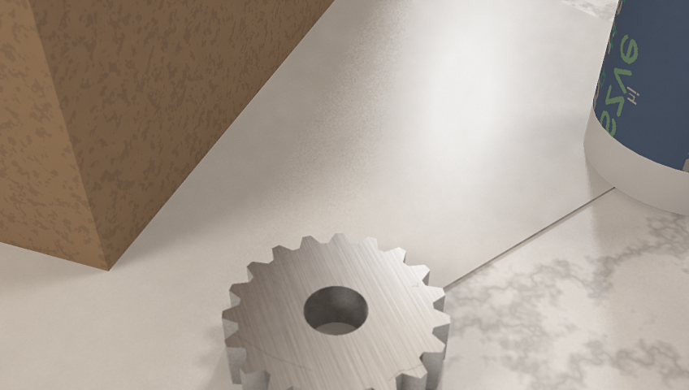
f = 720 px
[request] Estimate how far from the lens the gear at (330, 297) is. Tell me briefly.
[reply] I'd say 0.174 metres.
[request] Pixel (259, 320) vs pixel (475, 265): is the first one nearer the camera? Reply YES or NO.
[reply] YES
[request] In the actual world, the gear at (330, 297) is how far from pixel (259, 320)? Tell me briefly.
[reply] It comes to 0.020 metres.
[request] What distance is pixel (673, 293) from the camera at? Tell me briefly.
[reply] Pixel (673, 293) sits about 0.189 metres away.
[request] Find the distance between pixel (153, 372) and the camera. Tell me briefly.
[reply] 0.168 metres or so.
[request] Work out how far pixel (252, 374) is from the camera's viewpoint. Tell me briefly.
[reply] The depth is 0.152 metres.
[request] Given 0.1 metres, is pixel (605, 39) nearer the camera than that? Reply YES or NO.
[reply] NO
